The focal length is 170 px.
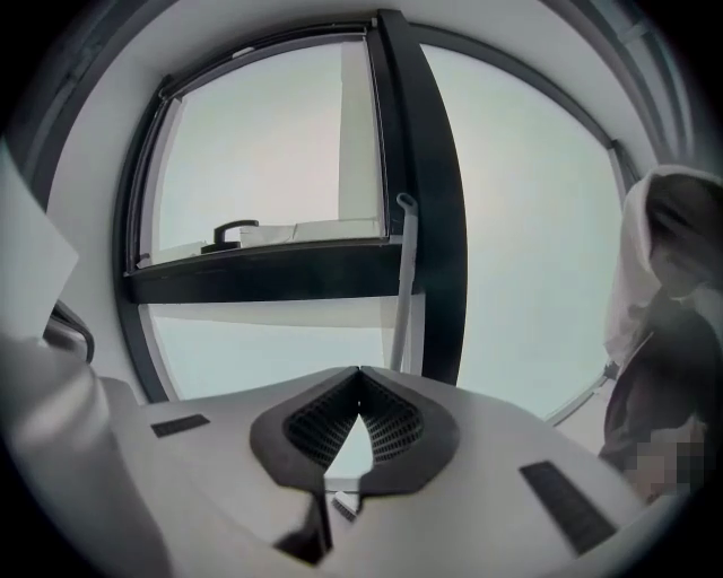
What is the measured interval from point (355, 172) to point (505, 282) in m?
0.439

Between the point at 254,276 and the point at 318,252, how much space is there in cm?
13.3

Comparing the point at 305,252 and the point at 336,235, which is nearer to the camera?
the point at 305,252

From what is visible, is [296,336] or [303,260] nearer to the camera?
[303,260]

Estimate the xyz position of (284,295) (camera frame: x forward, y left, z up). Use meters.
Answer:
(0.298, 0.146, -0.015)

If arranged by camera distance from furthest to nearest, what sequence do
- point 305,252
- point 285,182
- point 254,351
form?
point 254,351 → point 285,182 → point 305,252

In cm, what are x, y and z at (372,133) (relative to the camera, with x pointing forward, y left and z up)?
(32.1, -2.1, 36.0)

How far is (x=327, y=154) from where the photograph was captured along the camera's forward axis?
0.327 meters

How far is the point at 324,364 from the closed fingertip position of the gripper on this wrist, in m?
0.313

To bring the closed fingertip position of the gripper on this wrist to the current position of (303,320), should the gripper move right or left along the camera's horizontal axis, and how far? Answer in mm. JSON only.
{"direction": "left", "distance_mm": 124}

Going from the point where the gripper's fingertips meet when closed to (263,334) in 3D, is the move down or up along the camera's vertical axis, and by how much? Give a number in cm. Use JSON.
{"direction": "down", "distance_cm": 6.0}

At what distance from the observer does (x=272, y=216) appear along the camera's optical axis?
0.344m

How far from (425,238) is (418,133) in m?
0.183

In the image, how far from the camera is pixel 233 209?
1.108ft

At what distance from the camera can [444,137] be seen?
0.711 ft

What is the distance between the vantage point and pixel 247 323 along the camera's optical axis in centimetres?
35.8

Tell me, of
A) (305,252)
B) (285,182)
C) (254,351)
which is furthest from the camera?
(254,351)

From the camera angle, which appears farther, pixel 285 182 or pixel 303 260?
pixel 285 182

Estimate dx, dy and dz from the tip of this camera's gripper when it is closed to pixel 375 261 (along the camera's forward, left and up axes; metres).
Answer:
(0.182, -0.028, 0.097)

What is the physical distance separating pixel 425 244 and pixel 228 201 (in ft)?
1.513

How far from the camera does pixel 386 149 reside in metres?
0.247

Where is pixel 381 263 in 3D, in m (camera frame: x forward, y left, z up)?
(0.289, -0.031, 0.041)

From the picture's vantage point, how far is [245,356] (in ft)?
1.233

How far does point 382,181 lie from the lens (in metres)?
0.289

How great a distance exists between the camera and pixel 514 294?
13.85 inches

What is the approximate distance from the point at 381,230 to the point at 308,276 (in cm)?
16.7

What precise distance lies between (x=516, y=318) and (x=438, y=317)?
310mm
